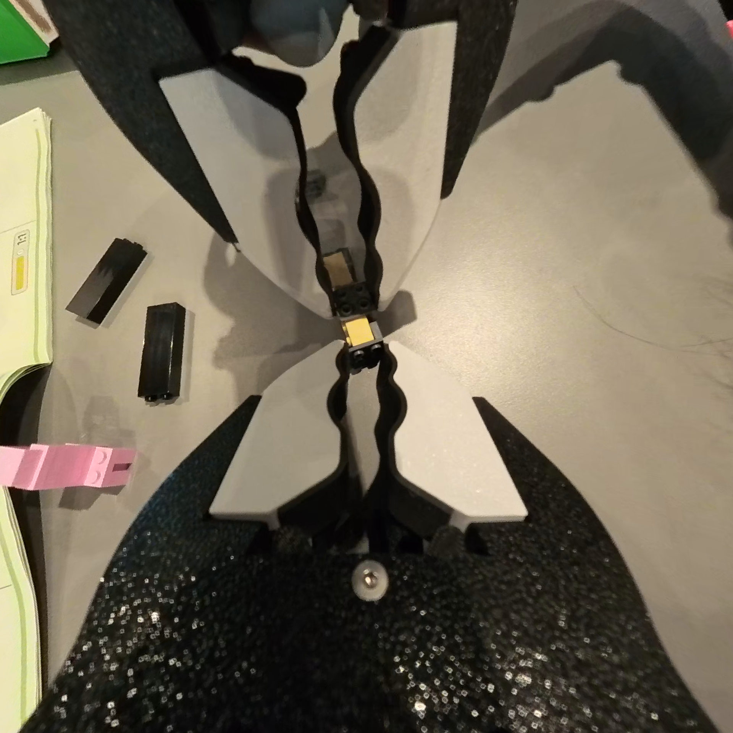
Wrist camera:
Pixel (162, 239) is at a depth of 18.3 centimeters.
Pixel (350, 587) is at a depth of 4.9 centimeters.
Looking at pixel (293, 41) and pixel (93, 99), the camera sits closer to pixel (293, 41).
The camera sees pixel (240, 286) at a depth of 16.8 centimeters.
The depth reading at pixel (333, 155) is 18.7 centimeters.
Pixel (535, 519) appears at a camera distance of 6.3 centimeters.
